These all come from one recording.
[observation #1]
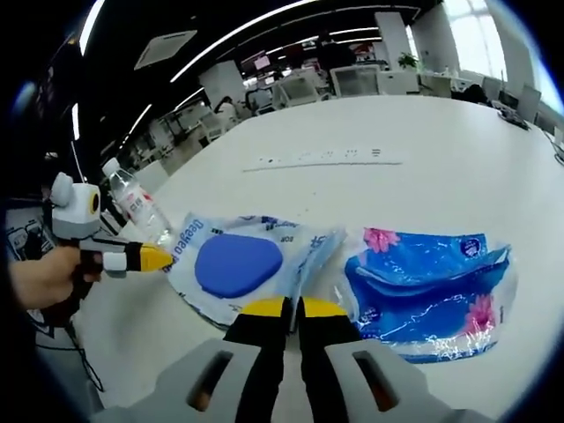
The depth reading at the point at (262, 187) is 29.3 cm.
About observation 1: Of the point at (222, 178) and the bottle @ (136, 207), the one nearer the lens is the bottle @ (136, 207).
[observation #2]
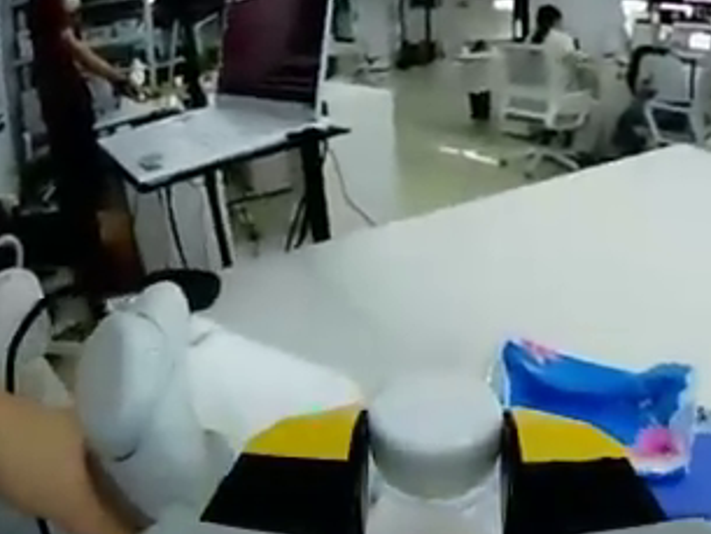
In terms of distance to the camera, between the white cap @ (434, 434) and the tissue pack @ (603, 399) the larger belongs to the tissue pack.
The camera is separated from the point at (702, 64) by 241.9 cm.
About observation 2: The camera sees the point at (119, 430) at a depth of 9.7 cm.
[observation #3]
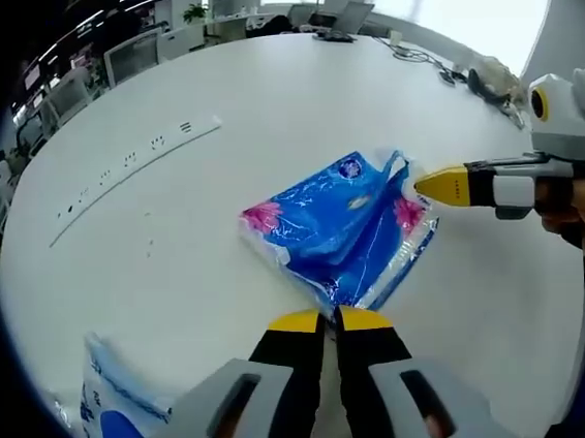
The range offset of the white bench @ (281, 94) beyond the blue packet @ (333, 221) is 13.8 cm.
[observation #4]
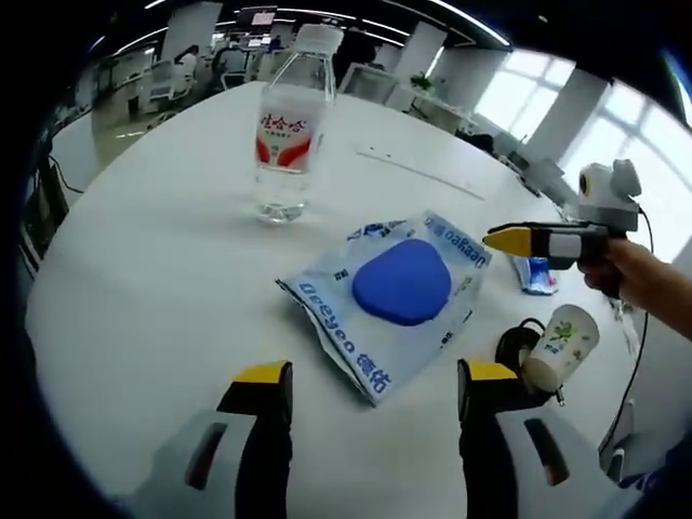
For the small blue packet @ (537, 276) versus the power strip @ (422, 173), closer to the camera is the small blue packet.
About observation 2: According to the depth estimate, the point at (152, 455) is 10.1 cm from the camera.
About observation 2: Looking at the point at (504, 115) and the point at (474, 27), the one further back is the point at (474, 27).
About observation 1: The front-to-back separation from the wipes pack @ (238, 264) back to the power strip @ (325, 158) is 12.5 cm.
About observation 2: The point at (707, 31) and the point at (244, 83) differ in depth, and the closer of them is the point at (244, 83).
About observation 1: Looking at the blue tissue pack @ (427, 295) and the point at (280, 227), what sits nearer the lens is the blue tissue pack @ (427, 295).
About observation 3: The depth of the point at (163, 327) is 11.7 cm.
